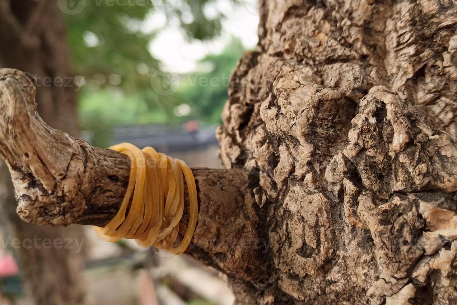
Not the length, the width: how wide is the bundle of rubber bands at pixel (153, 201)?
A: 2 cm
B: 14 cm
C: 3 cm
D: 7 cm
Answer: C
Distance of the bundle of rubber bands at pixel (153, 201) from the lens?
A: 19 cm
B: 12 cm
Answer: A
